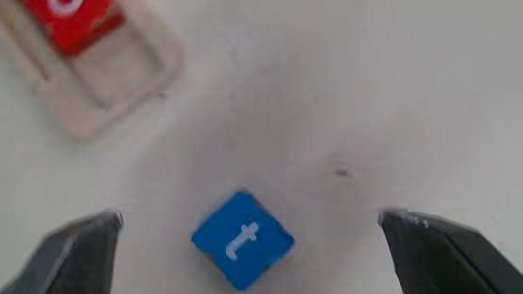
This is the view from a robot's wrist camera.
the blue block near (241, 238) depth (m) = 0.136
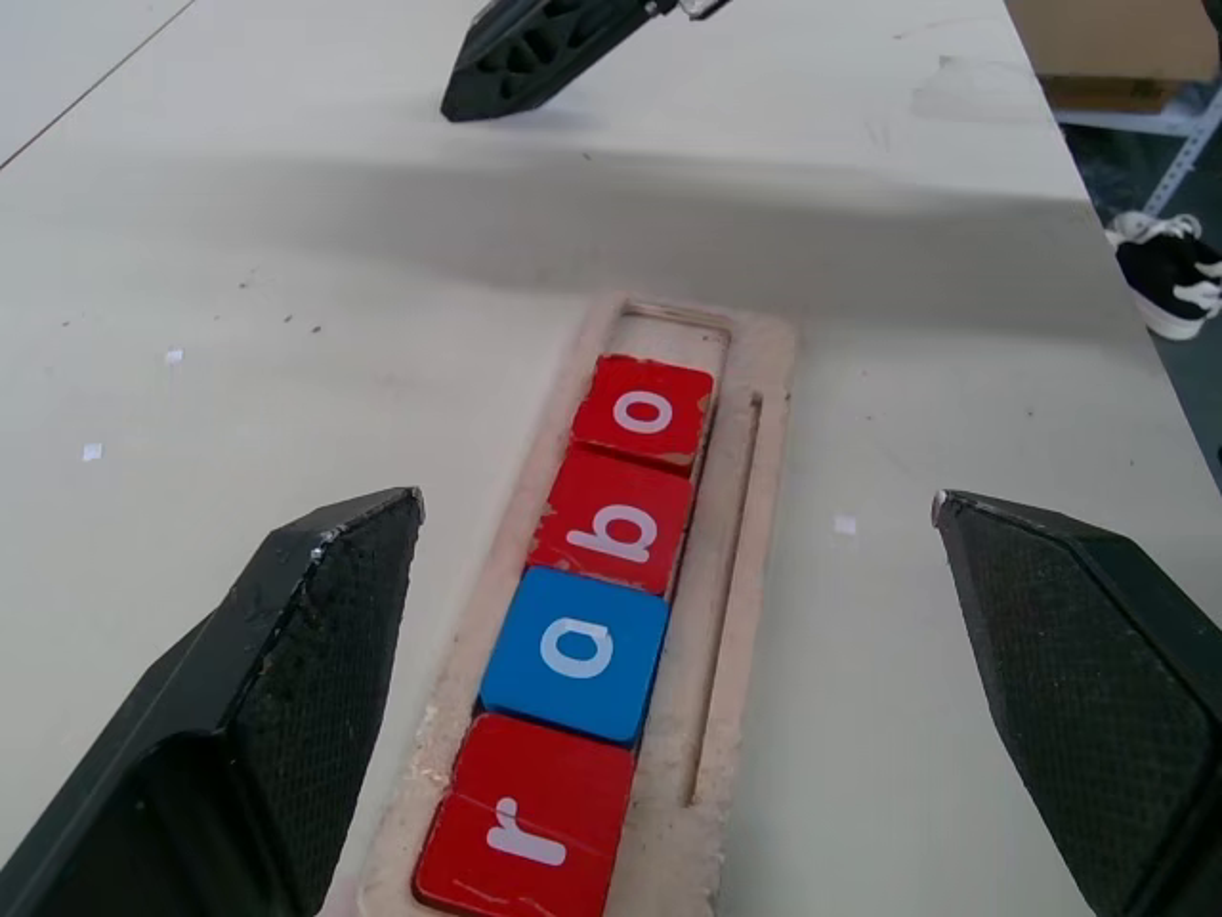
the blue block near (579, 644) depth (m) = 0.152
